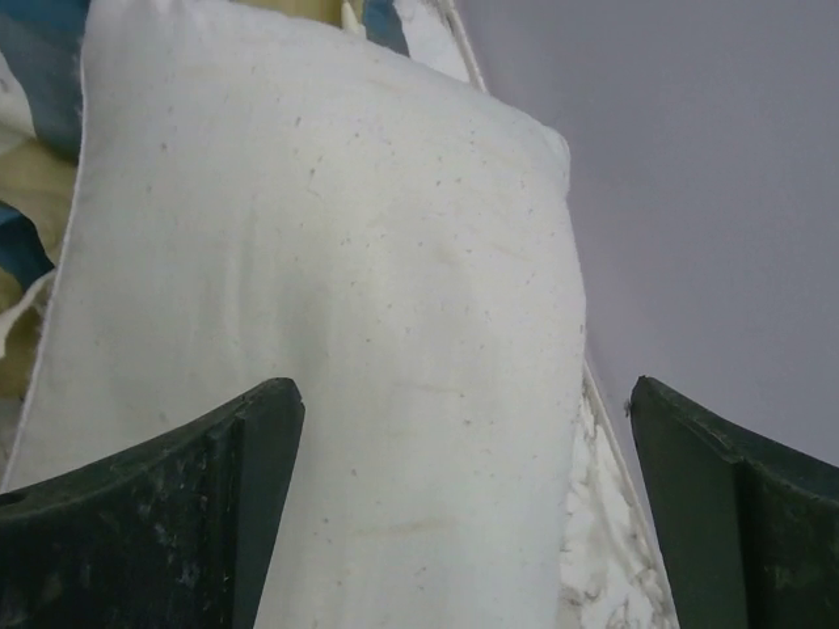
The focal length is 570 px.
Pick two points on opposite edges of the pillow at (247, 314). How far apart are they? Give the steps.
True size ≈ 24.4 cm
Edge pixels: (56, 279), (582, 377)
Apparent size = √((582 − 56)² + (377 − 279)²) = 535 px
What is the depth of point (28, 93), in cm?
32.4
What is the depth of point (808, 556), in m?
0.067
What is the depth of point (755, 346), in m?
0.470
